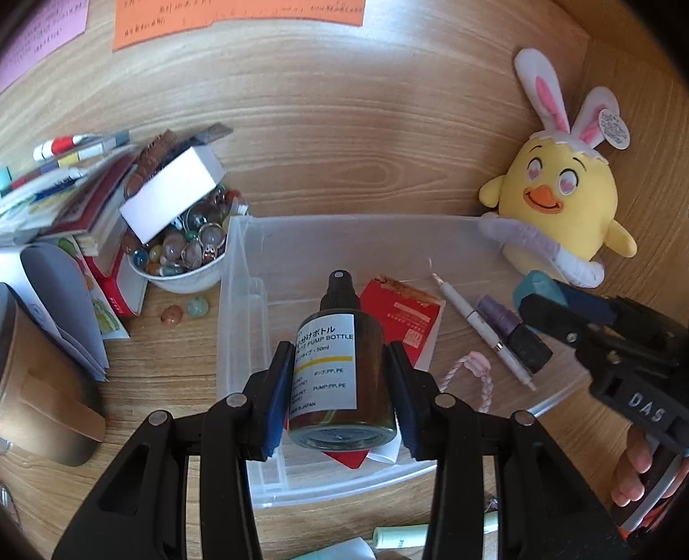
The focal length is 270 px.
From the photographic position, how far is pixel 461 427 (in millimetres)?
63

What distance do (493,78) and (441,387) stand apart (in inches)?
12.33

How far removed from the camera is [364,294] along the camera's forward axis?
0.601ft

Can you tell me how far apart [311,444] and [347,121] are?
24.7cm

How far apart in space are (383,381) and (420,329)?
8.3 centimetres

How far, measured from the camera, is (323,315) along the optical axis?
0.368 feet

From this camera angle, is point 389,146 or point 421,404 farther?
point 389,146

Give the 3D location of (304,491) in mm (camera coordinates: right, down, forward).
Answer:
(-14, 76, 76)

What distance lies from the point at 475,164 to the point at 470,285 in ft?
0.52

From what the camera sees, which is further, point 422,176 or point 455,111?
point 422,176

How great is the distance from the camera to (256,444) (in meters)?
0.06

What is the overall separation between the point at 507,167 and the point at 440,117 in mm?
140

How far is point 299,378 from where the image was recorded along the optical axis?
0.314ft

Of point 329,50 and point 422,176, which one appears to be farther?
point 422,176

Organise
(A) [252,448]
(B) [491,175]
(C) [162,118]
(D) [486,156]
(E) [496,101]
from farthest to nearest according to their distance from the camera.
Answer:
(B) [491,175]
(D) [486,156]
(E) [496,101]
(C) [162,118]
(A) [252,448]

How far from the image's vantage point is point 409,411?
0.247 ft

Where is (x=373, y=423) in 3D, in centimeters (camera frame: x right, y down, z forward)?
(0.9, 4.7, 8.0)

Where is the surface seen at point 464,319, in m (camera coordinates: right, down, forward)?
(0.109, 0.035, 0.228)

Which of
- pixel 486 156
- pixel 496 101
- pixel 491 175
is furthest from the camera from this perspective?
pixel 491 175

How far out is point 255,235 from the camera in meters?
0.18

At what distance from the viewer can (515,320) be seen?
205 mm

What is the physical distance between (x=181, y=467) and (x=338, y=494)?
56mm

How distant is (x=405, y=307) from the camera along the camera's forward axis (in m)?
0.17
